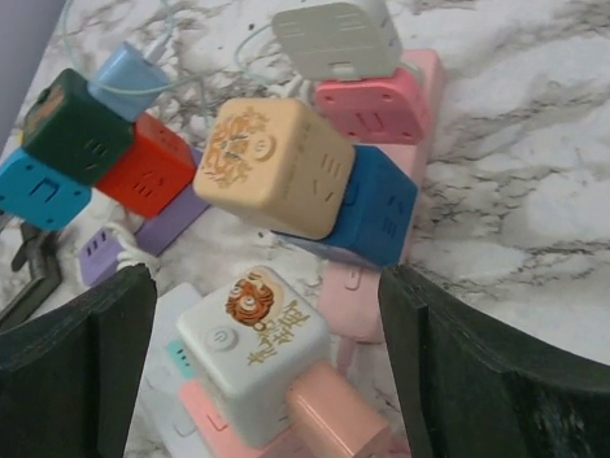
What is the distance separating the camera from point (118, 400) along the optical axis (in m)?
0.115

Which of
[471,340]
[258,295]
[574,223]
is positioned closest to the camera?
[471,340]

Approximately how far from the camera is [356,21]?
25.2 centimetres

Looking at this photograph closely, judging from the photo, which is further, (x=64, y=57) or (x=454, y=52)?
(x=64, y=57)

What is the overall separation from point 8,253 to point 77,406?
60.9cm

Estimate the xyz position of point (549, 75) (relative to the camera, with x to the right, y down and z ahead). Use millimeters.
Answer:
(157, -99, 327)

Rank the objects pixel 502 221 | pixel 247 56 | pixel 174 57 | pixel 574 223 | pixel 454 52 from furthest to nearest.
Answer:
1. pixel 174 57
2. pixel 247 56
3. pixel 454 52
4. pixel 502 221
5. pixel 574 223

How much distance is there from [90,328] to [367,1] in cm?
20.9

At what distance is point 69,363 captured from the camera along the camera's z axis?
8.9cm

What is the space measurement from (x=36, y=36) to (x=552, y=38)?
743mm

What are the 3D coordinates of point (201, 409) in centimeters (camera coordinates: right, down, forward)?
(-5.5, 9.5, 27.1)

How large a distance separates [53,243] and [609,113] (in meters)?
0.517

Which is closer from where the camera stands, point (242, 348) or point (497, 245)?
point (242, 348)

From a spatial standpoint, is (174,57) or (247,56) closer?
(247,56)

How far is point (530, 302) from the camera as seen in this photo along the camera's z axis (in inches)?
11.70

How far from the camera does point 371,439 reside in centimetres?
21.3

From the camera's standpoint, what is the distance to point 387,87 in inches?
11.28

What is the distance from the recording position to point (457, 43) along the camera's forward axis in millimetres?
369

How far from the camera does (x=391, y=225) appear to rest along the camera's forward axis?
0.960 ft

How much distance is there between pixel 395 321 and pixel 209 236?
1.084ft

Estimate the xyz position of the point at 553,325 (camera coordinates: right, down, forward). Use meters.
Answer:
(0.138, 0.053, 0.288)

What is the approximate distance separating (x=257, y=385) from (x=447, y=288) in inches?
6.10

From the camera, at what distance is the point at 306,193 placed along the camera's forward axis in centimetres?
24.8
